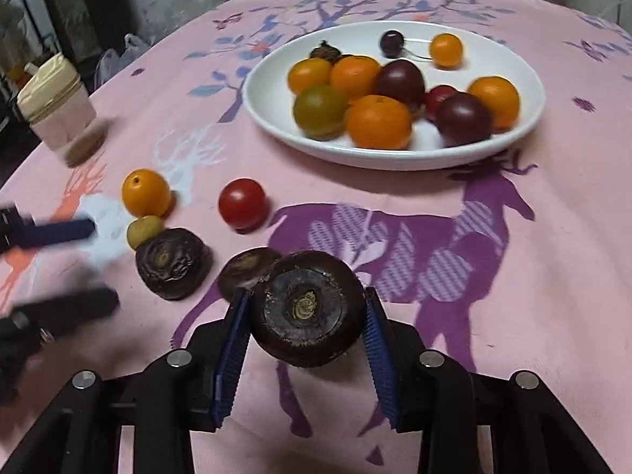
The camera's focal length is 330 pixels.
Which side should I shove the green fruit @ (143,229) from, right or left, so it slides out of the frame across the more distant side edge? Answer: left
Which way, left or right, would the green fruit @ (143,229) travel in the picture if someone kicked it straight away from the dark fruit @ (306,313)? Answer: left
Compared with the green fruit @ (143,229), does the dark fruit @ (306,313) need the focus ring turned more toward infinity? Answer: no
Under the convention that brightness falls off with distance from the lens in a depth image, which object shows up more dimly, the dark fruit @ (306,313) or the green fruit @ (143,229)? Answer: the green fruit
